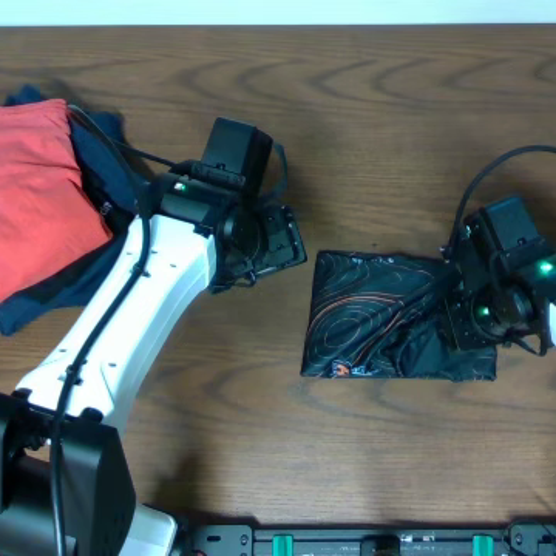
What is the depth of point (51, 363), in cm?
45.1
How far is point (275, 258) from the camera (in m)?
0.735
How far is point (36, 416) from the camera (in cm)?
44.1
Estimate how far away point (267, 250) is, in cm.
73.3
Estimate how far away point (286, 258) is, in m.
0.733
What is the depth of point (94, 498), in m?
0.419
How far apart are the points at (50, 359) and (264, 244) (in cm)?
30.0
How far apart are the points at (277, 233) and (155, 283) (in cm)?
24.8
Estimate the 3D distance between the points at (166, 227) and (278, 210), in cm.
21.5
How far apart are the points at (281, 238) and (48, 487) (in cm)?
35.6
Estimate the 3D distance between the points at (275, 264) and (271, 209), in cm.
5.9
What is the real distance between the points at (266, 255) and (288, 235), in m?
0.031
